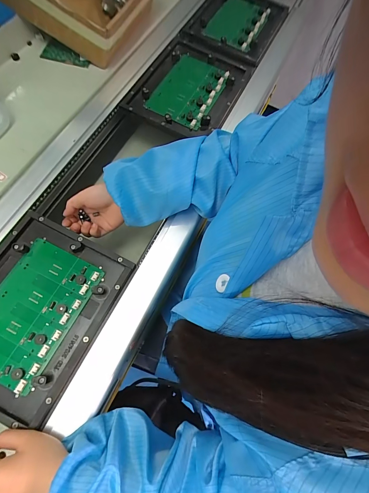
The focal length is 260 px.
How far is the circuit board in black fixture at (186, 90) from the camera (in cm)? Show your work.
Edges: (147, 70), (228, 113)
Actual size ≈ 20.6 cm
Size in the image = √((228 - 147)² + (113 - 70)²) = 92 px
Distance = focal length × actual size / size in the image = 260 × 20.6 / 92 = 58.2 cm
